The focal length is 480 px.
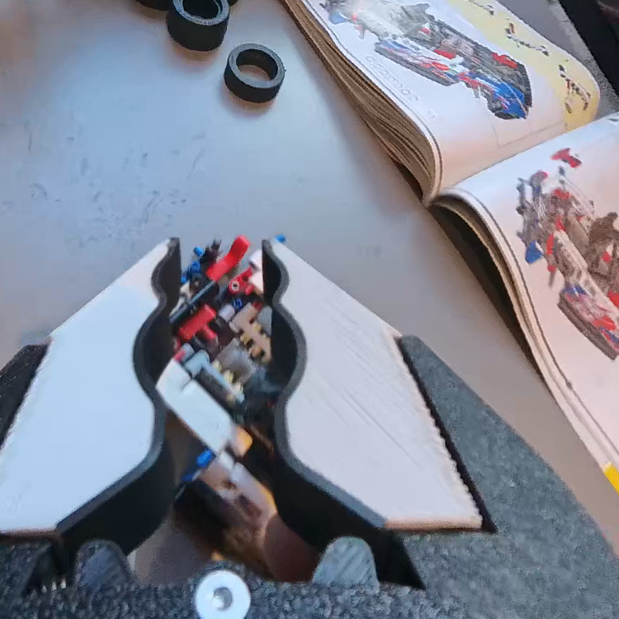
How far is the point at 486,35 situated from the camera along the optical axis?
423mm

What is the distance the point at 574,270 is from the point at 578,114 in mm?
142

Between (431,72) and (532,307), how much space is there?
0.614 feet

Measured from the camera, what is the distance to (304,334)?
0.326 ft

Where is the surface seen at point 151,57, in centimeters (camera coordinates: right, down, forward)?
(-11.5, -18.1, 32.1)

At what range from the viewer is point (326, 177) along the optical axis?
0.343 meters

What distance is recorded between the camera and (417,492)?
72 millimetres

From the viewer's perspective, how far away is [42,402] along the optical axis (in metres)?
0.074

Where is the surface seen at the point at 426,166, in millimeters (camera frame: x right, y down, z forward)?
(77, -101, 350)

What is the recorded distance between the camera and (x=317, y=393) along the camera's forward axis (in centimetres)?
8.6

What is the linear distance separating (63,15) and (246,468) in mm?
327

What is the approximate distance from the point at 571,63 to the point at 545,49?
0.023m

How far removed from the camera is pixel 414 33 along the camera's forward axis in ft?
1.312

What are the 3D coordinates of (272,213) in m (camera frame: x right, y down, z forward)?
(-0.027, -0.064, 0.317)

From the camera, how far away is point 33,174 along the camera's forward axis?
262mm

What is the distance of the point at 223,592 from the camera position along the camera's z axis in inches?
2.15
